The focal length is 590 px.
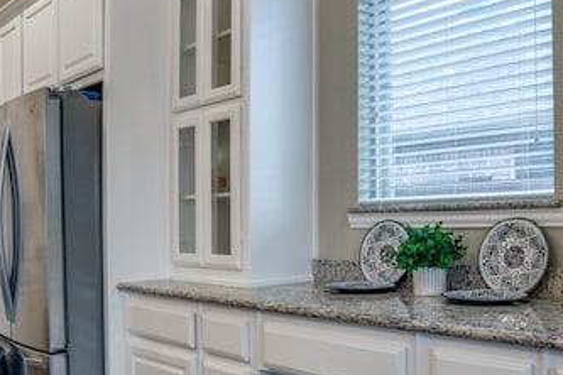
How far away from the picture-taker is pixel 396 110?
2.58m

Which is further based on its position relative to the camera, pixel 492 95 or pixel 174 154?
pixel 174 154

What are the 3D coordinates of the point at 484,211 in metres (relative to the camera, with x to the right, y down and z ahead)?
(0.77, 0.09, 2.13)

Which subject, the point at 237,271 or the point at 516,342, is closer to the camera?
the point at 516,342

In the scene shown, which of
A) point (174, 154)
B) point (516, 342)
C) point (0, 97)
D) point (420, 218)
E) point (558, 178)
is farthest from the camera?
point (0, 97)

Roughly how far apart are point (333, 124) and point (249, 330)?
1082mm

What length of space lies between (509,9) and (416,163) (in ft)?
2.33

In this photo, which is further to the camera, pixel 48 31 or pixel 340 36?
pixel 48 31

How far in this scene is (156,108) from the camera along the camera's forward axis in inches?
120

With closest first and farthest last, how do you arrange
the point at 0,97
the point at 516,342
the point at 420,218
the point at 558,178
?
1. the point at 516,342
2. the point at 558,178
3. the point at 420,218
4. the point at 0,97

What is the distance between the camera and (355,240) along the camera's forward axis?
262 cm

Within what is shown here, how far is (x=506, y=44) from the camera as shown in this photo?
7.11 ft

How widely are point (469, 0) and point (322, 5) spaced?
775 millimetres

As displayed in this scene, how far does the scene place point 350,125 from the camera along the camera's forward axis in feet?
8.80

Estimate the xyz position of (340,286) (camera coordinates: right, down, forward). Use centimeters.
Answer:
(24, 40, 231)

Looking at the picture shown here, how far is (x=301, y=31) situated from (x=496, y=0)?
93cm

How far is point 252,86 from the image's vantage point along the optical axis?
2589mm

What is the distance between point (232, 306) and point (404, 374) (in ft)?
2.65

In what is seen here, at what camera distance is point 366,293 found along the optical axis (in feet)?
7.34

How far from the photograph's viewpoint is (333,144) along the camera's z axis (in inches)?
108

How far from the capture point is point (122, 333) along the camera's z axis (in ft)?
9.36

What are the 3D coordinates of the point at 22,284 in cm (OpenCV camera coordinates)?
(-119, 47, 295)

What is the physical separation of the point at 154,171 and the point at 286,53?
884 millimetres
